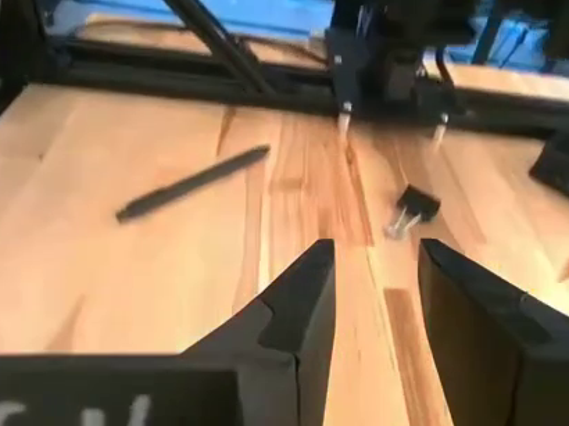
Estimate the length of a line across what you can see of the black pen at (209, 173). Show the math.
Actual span ≈ 14.2 cm
Edge pixels: (117, 218), (268, 146)
Apparent span = sqrt((268 - 117)^2 + (218 - 146)^2) = 167 px
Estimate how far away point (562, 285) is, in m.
0.354
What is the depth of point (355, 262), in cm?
33.2
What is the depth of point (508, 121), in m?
0.510
